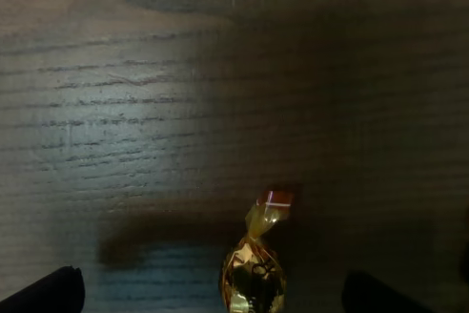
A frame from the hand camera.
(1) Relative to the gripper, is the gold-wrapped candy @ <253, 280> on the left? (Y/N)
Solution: N
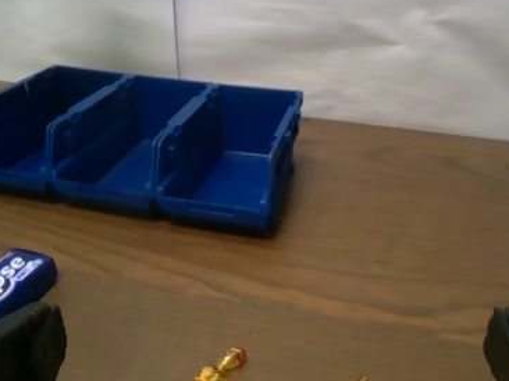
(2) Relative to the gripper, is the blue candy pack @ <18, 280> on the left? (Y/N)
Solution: Y
